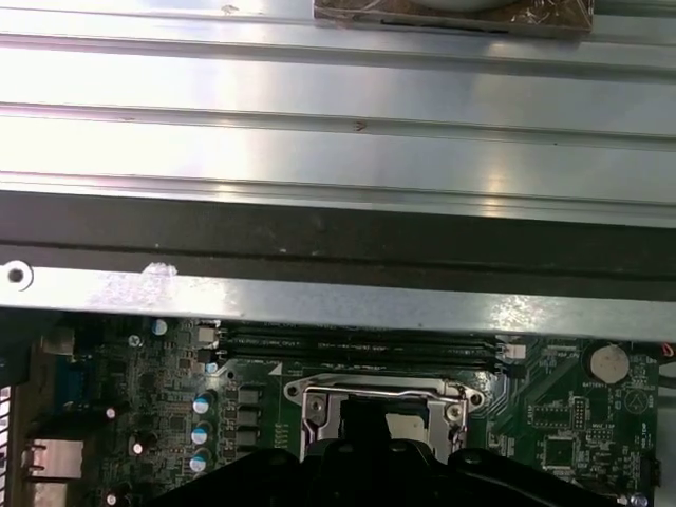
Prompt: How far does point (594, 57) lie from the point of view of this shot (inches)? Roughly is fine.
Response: 10 in

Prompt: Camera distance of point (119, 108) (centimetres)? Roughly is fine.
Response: 24 cm

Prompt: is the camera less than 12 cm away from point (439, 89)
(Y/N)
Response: N

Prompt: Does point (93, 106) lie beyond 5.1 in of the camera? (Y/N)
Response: Y

